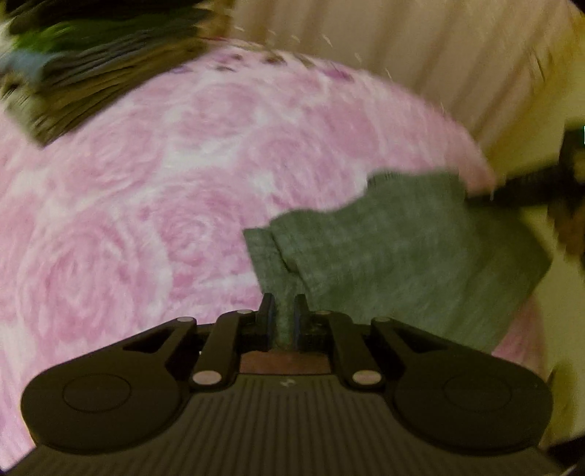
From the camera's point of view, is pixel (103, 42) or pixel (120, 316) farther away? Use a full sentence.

When pixel (120, 316) and pixel (103, 42) are compared by camera distance, the farther is pixel (103, 42).

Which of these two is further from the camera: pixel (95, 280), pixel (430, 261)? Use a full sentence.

Of pixel (95, 280) and pixel (430, 261), the one farther from the camera is pixel (430, 261).

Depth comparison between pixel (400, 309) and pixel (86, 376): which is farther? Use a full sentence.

Depth comparison of pixel (400, 309) and pixel (86, 376): the farther is pixel (400, 309).

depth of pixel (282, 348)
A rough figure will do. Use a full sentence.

Seen from the camera, pixel (282, 348) lies at a depth of 16cm.

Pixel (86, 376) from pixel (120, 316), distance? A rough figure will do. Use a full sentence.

The vector from pixel (86, 376) to pixel (120, 316) has a length of 12cm.

